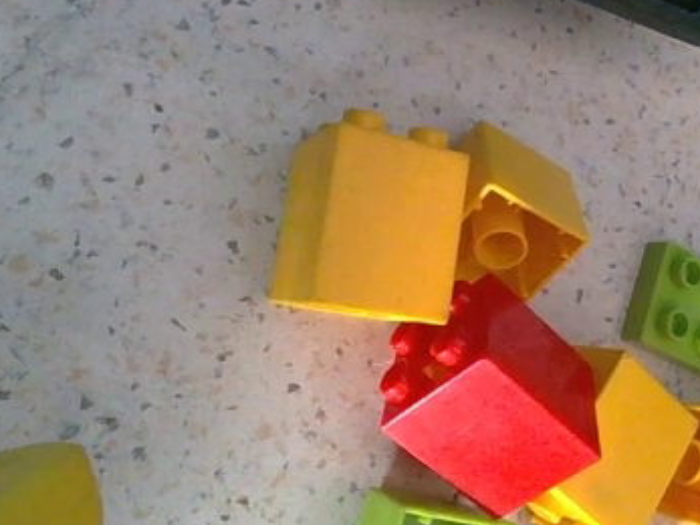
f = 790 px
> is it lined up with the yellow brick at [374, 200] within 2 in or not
yes
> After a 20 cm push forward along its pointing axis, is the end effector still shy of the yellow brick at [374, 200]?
no
